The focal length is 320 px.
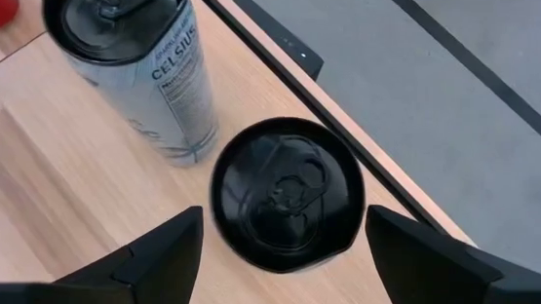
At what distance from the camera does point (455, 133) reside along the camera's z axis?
1.30m

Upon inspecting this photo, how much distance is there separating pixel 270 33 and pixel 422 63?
90.8 cm

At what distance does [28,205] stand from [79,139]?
0.09 m

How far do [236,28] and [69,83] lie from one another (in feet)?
0.53

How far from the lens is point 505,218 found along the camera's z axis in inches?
48.93

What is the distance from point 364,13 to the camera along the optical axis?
1.37 m

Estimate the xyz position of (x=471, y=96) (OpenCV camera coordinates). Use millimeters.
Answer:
(843, -231, 1353)

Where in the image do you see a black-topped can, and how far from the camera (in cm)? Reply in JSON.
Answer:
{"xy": [287, 196], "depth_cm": 10.9}

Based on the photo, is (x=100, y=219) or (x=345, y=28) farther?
(x=345, y=28)

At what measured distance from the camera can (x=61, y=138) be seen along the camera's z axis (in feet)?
0.85

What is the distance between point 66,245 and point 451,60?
1.54 meters

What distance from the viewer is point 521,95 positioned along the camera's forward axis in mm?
1391

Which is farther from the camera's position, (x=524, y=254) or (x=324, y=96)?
(x=524, y=254)

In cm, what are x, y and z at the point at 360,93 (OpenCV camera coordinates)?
(35.8, -23.5, 128.5)

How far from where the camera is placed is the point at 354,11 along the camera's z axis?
1.37 metres

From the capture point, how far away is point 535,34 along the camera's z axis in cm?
148.1

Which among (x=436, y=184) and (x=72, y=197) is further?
(x=436, y=184)

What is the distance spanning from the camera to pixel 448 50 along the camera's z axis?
1.39 m
